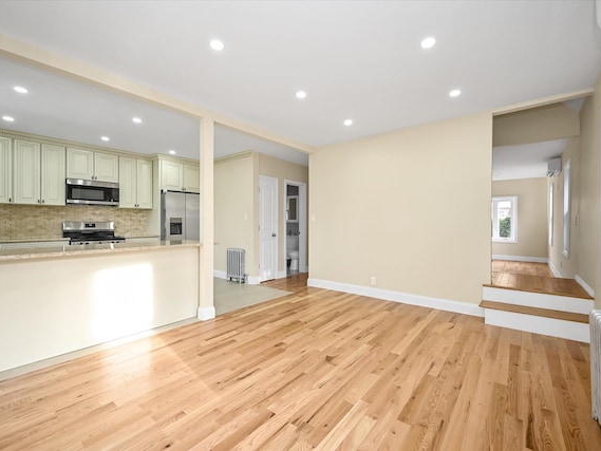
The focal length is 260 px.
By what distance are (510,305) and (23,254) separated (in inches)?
200

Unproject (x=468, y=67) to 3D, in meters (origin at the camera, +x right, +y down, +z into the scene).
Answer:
(1.57, -1.48, 2.45)

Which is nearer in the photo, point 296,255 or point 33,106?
point 33,106

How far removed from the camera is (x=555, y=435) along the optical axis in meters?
1.53

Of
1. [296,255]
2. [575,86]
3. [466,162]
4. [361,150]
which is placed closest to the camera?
[575,86]

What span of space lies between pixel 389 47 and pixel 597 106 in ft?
7.83

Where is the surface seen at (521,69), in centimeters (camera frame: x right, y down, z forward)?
(210, -148, 250)

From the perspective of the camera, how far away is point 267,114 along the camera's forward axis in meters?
3.55

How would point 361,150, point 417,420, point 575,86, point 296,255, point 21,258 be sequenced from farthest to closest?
point 296,255
point 361,150
point 575,86
point 21,258
point 417,420

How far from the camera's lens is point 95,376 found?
212cm

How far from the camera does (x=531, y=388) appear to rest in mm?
1976

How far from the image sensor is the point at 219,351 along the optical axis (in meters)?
2.54

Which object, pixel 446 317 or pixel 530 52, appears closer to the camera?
pixel 530 52

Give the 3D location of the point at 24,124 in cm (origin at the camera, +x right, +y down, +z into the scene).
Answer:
(-396, -146, 380)

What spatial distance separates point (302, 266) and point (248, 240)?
74.5 inches

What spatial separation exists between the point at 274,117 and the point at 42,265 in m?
2.97

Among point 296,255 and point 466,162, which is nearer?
point 466,162

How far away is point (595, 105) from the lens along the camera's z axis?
9.13ft

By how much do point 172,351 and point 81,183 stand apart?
3928 mm

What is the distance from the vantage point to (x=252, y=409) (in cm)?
175

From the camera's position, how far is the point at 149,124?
3854 mm

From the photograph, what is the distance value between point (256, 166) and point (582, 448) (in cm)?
520

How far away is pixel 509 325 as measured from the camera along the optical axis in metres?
3.13
